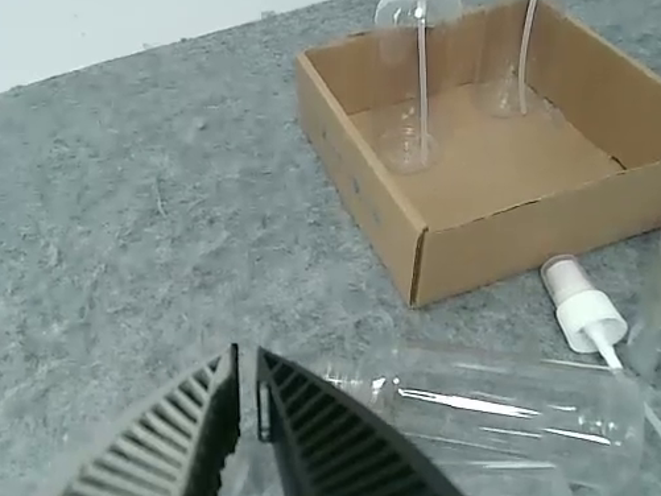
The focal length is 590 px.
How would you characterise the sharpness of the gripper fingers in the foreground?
Somewhat blurred.

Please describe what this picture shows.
A black ribbed gripper is positioned over a grey surface near a clear plastic bottle, a white spray pump, and an open cardboard box containing clear bottles with thin tubes.

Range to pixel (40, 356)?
339 millimetres.

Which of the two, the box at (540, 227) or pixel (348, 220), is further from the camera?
Pixel (348, 220).

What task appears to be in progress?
Assembling or packing spray bottles.

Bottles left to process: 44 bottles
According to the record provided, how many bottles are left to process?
There are 44 bottles left to process.

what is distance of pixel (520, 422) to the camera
282 millimetres.

